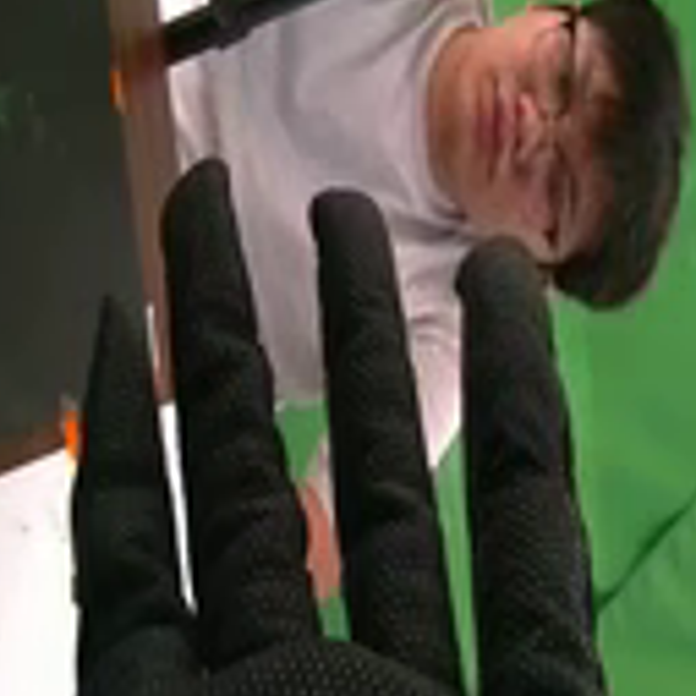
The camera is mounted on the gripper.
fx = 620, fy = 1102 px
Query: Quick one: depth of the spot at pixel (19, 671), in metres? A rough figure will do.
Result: around 0.23 m
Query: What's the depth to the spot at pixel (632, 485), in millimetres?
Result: around 1477 mm
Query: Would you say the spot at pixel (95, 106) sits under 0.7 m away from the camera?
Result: yes
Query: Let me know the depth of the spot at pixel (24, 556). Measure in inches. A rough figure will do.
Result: around 9 in
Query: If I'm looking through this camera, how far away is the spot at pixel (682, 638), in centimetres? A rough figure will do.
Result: around 146 cm
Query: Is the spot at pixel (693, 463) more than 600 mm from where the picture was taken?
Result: yes
